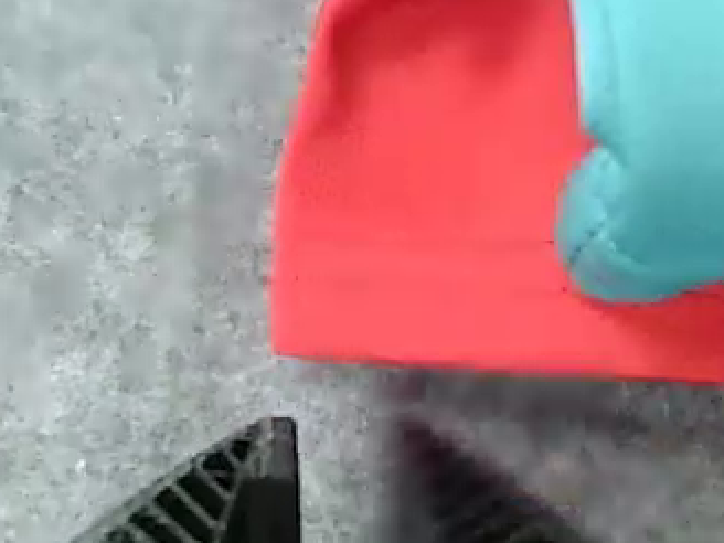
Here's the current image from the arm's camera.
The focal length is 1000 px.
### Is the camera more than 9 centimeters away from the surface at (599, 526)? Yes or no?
Yes.

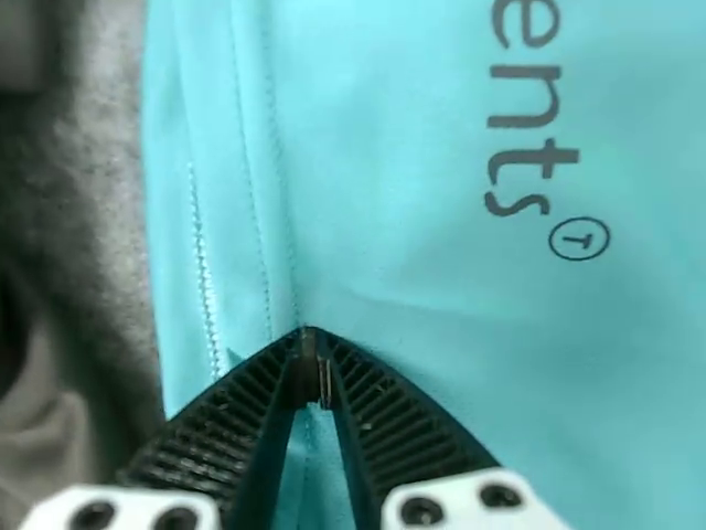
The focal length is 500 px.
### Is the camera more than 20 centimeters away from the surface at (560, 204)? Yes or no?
No.

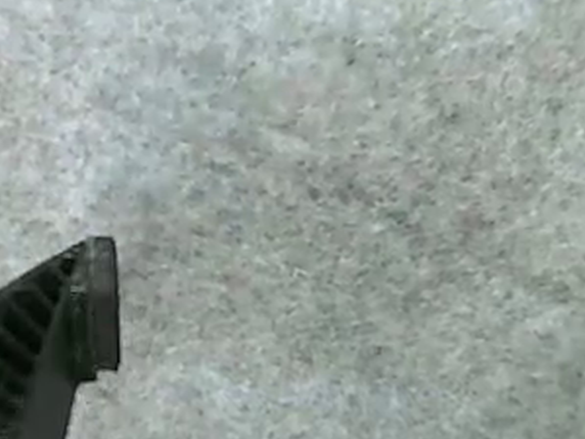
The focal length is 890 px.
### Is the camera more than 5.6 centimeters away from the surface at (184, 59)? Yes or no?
Yes.

